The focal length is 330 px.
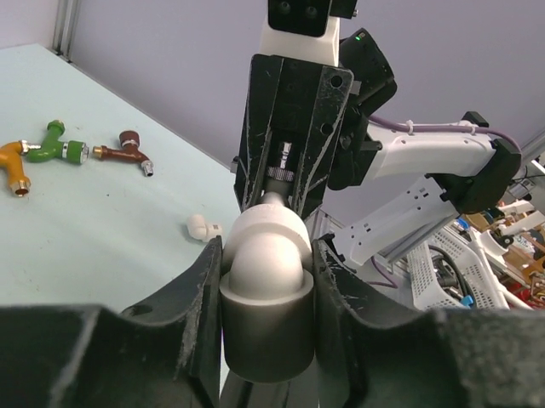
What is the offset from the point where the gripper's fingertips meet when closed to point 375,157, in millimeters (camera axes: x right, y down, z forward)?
(115, -73, 226)

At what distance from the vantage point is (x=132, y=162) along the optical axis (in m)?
0.67

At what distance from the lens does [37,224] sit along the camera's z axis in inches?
19.09

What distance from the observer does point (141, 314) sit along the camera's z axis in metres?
0.07

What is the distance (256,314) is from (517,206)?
1571 millimetres

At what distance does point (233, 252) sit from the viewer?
12.7 centimetres

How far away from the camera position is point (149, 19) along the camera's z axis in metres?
0.74

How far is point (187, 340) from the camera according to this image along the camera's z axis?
0.07 meters

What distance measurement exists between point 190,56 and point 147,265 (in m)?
0.50

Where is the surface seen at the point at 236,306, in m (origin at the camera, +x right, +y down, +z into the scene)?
(-0.013, 0.033, 0.111)

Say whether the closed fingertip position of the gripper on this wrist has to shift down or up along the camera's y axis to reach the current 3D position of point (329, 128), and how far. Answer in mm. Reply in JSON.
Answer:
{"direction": "up", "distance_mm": 71}

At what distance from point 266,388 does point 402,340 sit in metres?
0.53

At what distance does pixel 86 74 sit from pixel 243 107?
1.351ft

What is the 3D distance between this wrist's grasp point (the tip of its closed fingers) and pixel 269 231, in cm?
2.2

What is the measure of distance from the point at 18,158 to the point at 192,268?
55.7 cm

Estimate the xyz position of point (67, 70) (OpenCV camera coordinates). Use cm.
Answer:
(-47.4, -31.1, 75.1)

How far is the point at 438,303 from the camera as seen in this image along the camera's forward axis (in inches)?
31.42

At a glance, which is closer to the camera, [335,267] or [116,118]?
[335,267]

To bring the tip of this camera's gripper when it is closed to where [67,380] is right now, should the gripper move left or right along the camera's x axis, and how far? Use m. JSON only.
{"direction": "left", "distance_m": 0.021}

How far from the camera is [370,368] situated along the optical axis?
0.06 metres

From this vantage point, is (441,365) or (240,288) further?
(240,288)

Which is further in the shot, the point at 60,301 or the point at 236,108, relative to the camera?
the point at 236,108

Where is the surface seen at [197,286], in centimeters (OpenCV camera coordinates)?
(-2.2, 2.2, 9.2)

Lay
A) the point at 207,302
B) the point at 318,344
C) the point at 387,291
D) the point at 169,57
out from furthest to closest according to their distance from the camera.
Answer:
the point at 387,291
the point at 169,57
the point at 318,344
the point at 207,302

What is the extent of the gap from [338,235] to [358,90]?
33.8 cm

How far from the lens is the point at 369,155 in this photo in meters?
0.37

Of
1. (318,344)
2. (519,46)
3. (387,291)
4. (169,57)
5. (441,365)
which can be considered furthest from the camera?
(387,291)
